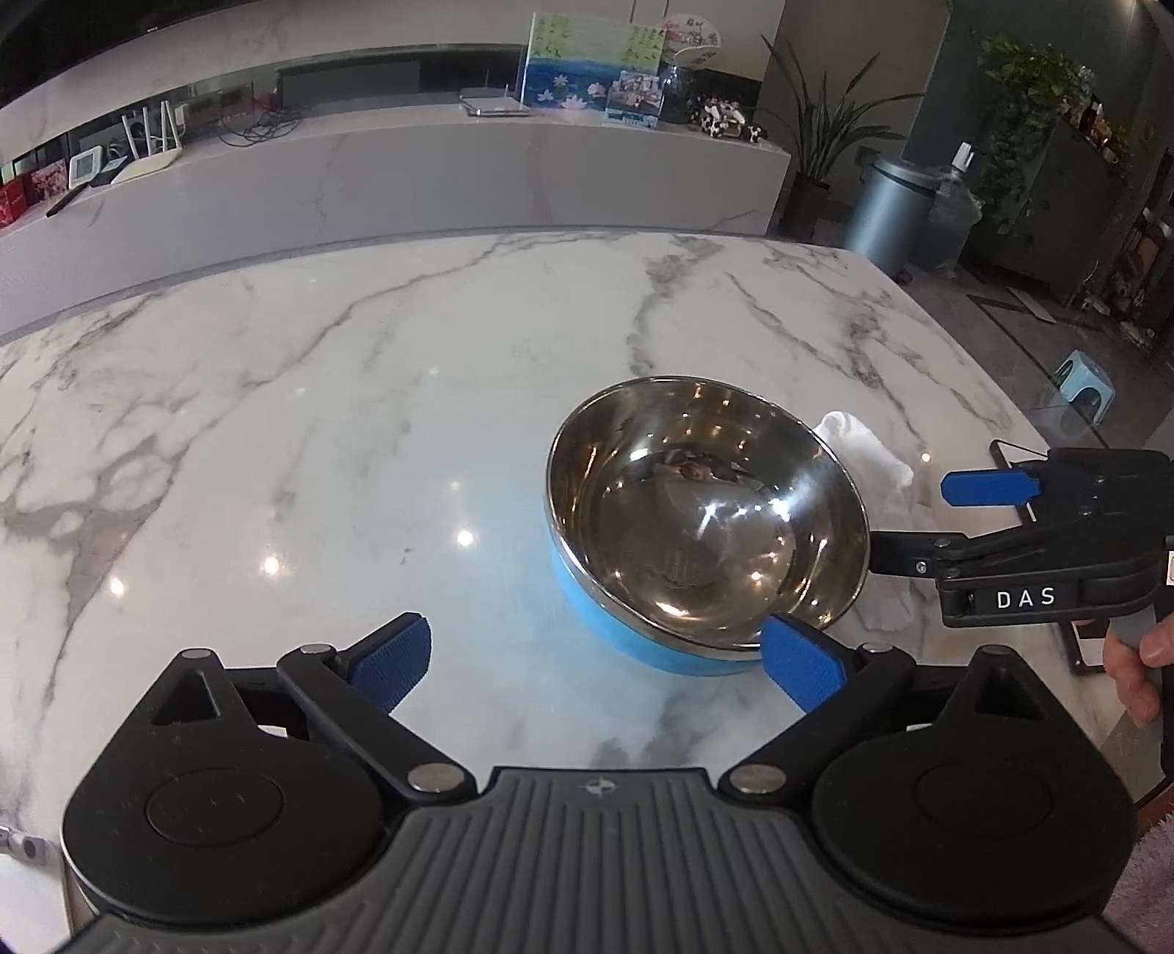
- how wide would u say the shiny steel bowl is
(in mm)
- 130 mm
- Estimate the camera's range to the shiny steel bowl. (in mm)
- 225 mm
